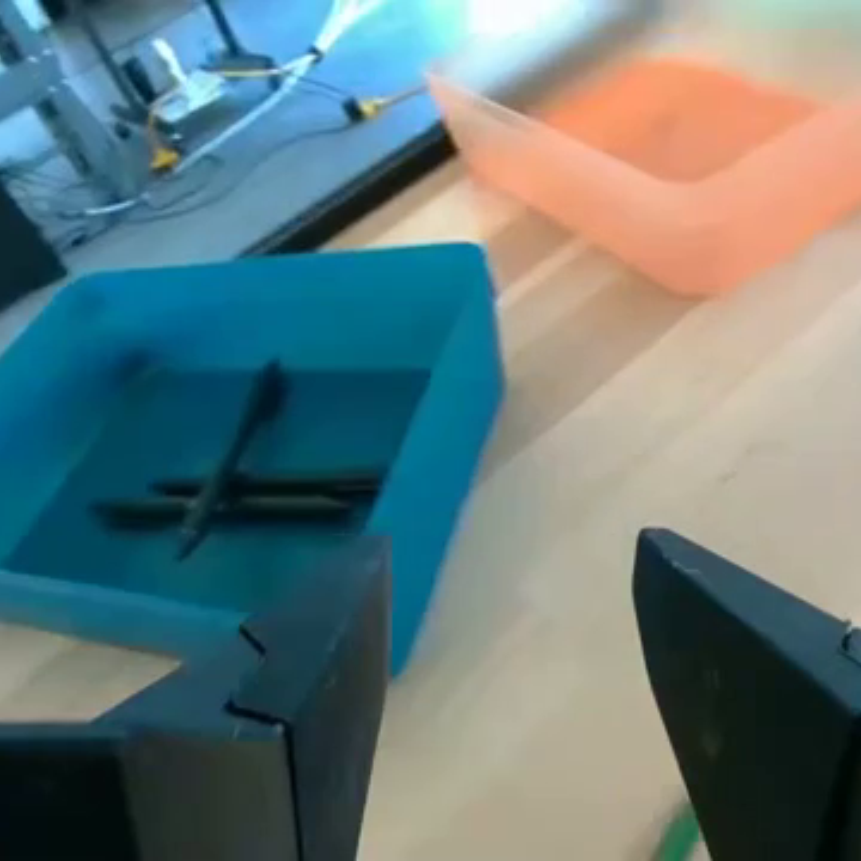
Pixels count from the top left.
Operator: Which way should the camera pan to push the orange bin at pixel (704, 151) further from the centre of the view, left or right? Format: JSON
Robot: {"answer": "left"}
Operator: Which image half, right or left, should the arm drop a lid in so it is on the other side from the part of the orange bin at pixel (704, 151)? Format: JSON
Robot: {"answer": "left"}
